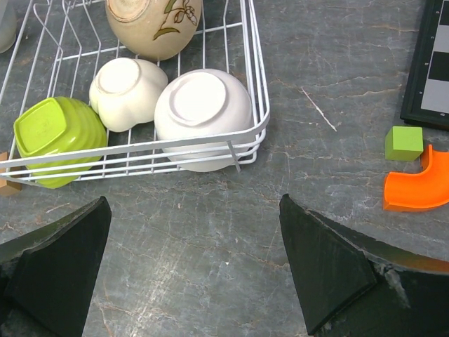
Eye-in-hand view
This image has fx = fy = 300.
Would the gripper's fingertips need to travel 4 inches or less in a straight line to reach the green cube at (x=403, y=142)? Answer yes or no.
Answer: No.
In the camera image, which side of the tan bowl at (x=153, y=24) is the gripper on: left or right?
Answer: Right.
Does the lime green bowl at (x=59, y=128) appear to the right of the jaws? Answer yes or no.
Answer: No.
